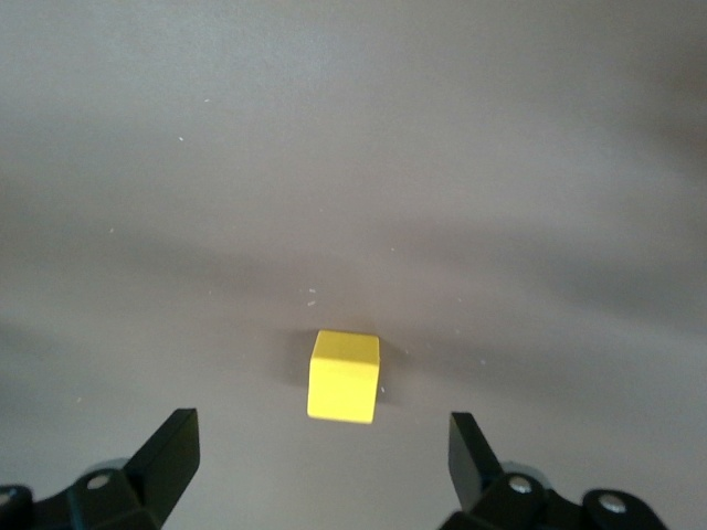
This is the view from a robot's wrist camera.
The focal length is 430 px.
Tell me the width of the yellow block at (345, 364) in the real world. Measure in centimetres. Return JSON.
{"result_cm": 4.9}

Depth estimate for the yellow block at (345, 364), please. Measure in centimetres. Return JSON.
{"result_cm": 30.7}

